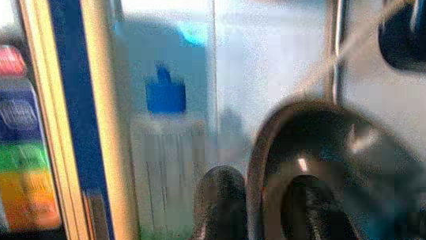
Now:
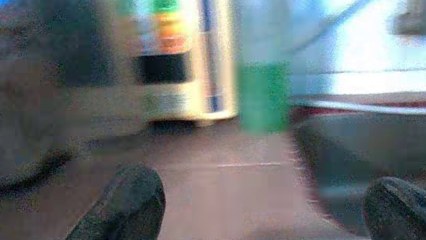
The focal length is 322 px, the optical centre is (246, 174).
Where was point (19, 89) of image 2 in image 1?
out of view
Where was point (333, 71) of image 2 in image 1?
hidden
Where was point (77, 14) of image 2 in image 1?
out of view
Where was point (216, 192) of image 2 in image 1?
out of view
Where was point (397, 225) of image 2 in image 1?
on the gripper
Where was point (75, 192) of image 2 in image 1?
out of view
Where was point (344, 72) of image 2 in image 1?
hidden
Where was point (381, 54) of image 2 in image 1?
hidden
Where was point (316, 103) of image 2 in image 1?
hidden
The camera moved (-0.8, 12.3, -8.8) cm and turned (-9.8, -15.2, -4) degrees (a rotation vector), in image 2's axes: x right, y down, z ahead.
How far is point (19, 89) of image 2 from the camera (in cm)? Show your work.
Match in image 1: out of view, so can't triangulate
Estimated depth ~ 27.4 cm
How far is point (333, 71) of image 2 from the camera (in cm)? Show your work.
Match in image 1: hidden, so can't triangulate
Estimated depth ~ 55.4 cm
